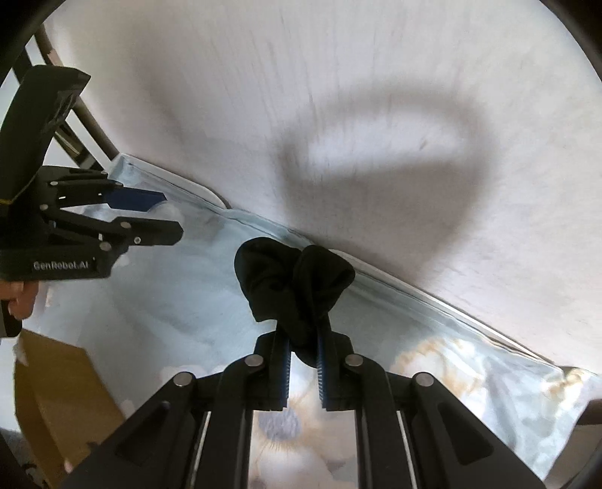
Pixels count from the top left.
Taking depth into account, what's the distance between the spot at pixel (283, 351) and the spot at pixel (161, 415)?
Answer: It comes to 5.0 centimetres.
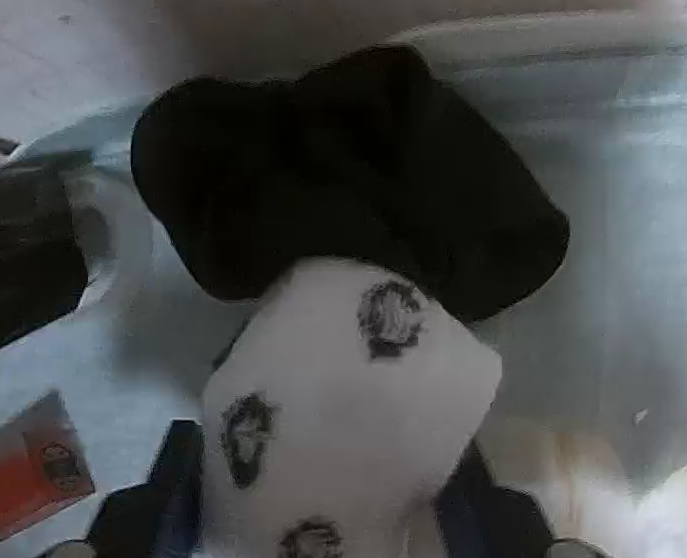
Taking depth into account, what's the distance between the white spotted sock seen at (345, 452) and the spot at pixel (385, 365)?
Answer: It comes to 1.5 centimetres.
